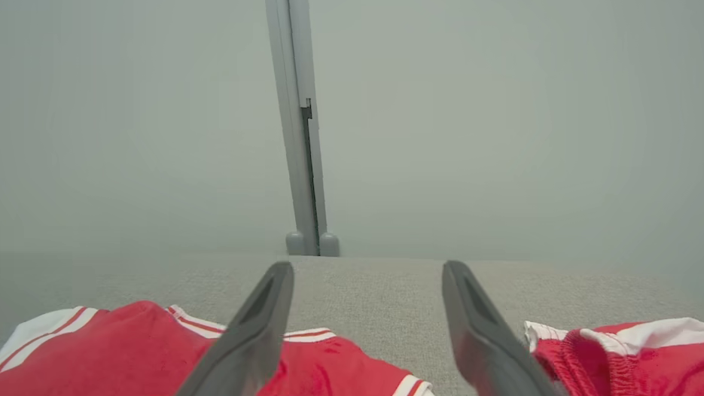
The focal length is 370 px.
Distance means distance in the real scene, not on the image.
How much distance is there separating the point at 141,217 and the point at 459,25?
2.393 ft

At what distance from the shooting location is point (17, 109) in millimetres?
750

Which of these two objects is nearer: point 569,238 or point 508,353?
point 508,353

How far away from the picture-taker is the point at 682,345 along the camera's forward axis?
233 mm

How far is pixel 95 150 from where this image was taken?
2.516ft

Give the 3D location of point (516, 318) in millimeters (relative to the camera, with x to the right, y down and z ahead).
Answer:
(145, 106, 315)

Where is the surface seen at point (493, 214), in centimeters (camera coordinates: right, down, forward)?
(27.2, 3.1, 70.6)

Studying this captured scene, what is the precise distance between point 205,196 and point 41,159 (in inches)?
14.08

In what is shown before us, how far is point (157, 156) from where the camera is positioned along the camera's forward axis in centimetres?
75.4

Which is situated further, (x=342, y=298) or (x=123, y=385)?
(x=342, y=298)

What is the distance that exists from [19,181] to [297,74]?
671 millimetres

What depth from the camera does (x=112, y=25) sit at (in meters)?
0.672

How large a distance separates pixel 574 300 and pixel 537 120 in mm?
381

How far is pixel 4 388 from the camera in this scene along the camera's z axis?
20.0 centimetres

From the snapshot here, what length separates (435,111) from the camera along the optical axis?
0.651 m

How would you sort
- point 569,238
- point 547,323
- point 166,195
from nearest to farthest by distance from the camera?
point 547,323 < point 569,238 < point 166,195

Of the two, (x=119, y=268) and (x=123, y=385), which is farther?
(x=119, y=268)

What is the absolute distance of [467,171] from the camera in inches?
26.82

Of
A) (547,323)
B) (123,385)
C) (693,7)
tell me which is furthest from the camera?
(693,7)

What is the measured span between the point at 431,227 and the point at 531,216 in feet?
0.615

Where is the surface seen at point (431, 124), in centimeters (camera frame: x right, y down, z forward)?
(13.8, -12.7, 66.1)

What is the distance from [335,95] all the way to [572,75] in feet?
1.269

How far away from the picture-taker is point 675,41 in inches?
21.98
